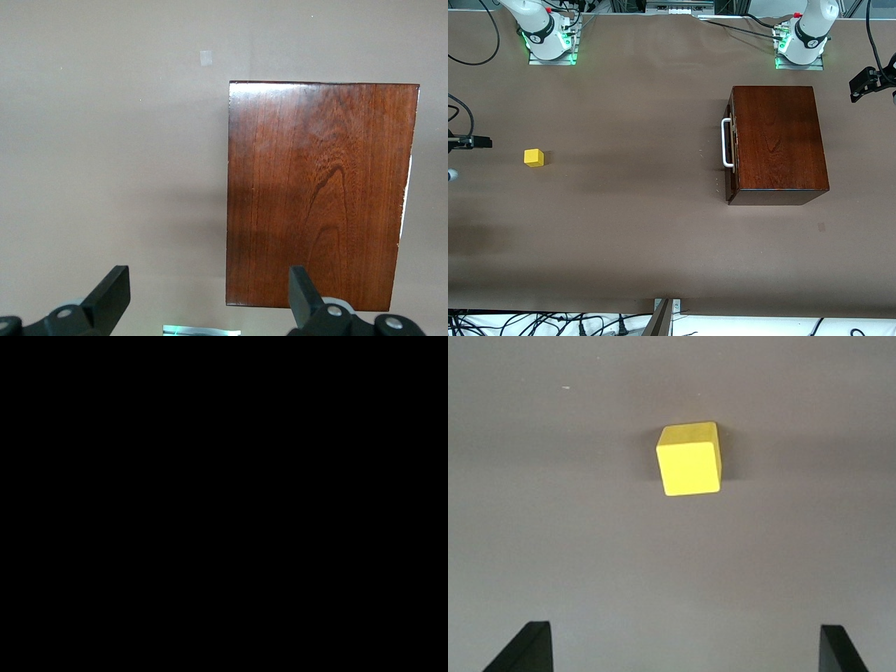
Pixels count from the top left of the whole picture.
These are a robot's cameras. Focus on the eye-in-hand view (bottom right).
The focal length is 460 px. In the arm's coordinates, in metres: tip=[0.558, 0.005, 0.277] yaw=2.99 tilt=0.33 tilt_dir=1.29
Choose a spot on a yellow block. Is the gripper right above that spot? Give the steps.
Yellow block: pixel (689, 460)
Going straight down, the gripper lands at: (717, 404)
Gap right in the picture ≈ -0.022 m
Gap up in the picture ≈ -0.034 m
Picture right, in the arm's axes = (cos(yaw), sin(yaw)) = (cos(2.99), sin(2.99)) = (-0.989, 0.151)
Picture up, in the arm's axes = (-sin(yaw), cos(yaw)) = (-0.151, -0.989)
Move = gap right × picture right + gap up × picture up = -0.022 × (-0.989, 0.151) + (-0.034) × (-0.151, -0.989) = (0.027, 0.030) m
Goal = tip + move = (0.558, 0.005) + (0.027, 0.030) = (0.585, 0.035) m
Distance to move = √(0.027² + 0.030²) = 0.040 m
Lined up (within 0.02 m)? 0.040 ≥ 0.02, so no
